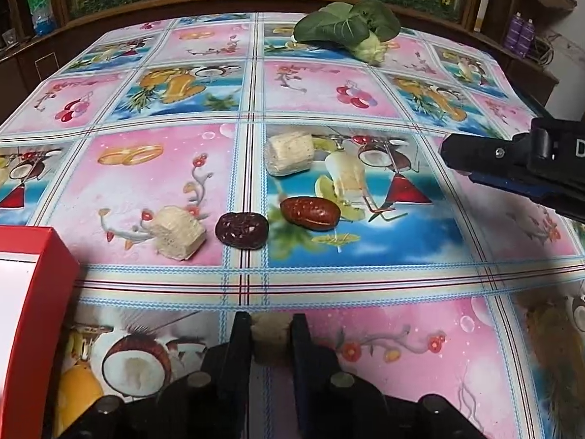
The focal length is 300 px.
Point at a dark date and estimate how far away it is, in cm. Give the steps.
Pixel: (244, 231)
Opposite edges: (215, 231), (268, 231)
Size in the image = 268 − 215 = 53 px
Real size ≈ 2.6 cm
Depth = focal length × real size ÷ size in the image = 300 × 2.6 ÷ 53 = 14.7 cm
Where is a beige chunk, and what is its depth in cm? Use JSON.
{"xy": [179, 233], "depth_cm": 13.5}
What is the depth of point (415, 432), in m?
0.06
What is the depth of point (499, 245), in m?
0.16
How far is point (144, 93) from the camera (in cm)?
26.3
